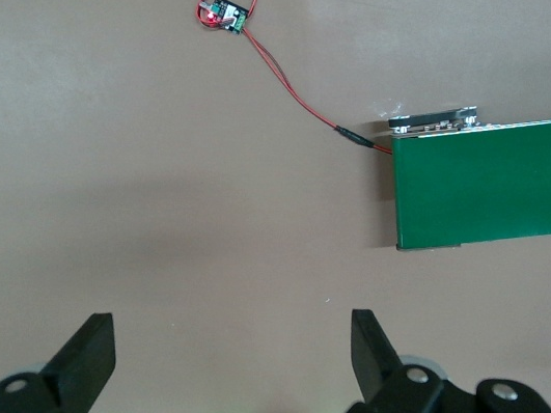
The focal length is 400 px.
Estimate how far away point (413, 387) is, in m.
0.100
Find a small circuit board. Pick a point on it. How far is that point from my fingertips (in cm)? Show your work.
Where the fingertips would meet: pixel (235, 320), depth ≈ 16.4 cm
Small circuit board: pixel (223, 10), depth ≈ 54.4 cm
Forward = object depth − fingertip depth = 54.4 − 16.4 = 38.0 cm
Right of the fingertips ≈ -4.0 cm
Down from the fingertips ≈ -27.6 cm
Straight-line distance = √(forward² + right² + down²) = √(38.0² + (-4.0)² + (-27.6)²) = 47.1 cm
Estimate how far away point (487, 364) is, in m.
0.633
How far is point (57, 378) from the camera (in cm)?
11.3
